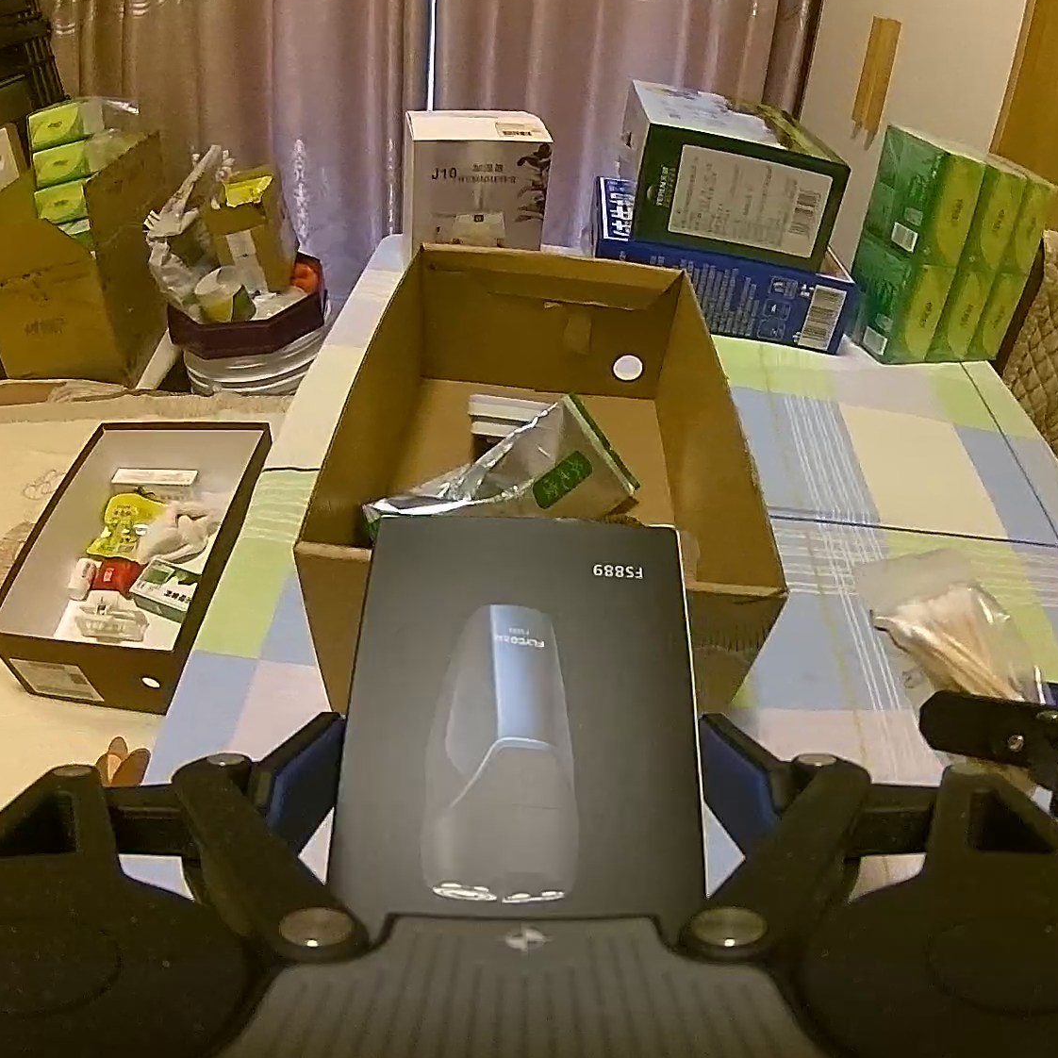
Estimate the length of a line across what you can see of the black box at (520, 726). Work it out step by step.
Physical size ≈ 7.4 cm
Endpoints: (348, 723), (695, 730)
Size in the image = √((695 − 348)² + (730 − 723)²) = 347 px
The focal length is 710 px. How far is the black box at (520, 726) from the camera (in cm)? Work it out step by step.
Distance = focal length × physical size ÷ size in the image = 710 × 7.4 ÷ 347 = 15.1 cm
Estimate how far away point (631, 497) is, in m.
0.51
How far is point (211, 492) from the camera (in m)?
0.82
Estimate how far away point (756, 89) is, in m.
1.26
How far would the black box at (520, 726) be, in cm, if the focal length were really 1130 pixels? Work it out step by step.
Distance = focal length × physical size ÷ size in the image = 1130 × 7.4 ÷ 347 = 24.1 cm
